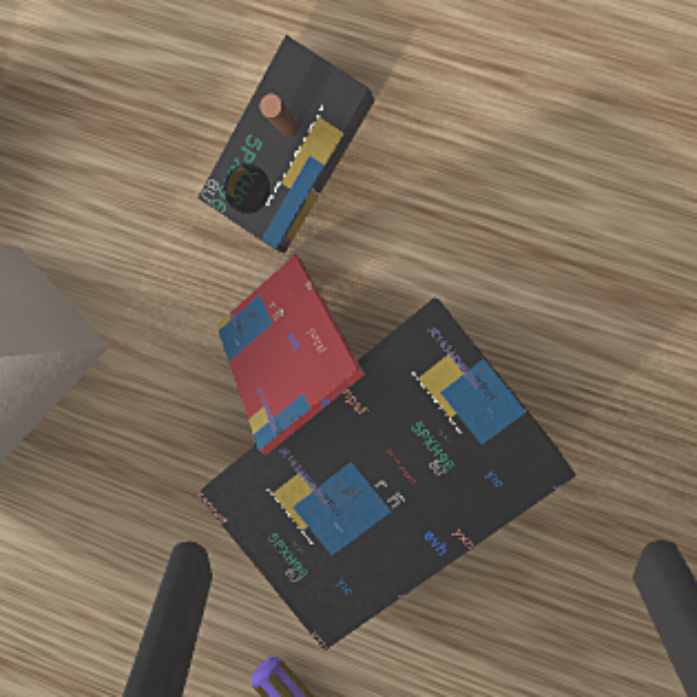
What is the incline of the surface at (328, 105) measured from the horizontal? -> roughly 0°
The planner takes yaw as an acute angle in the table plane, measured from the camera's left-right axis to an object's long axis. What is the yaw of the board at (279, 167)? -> roughly 57°
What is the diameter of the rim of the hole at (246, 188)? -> roughly 2 centimeters
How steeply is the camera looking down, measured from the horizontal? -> roughly 79°
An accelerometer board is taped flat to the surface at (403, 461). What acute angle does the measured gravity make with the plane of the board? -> roughly 90°
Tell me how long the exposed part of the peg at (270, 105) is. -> roughly 3 centimeters
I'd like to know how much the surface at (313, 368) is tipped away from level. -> roughly 42°
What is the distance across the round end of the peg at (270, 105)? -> roughly 1 centimeter
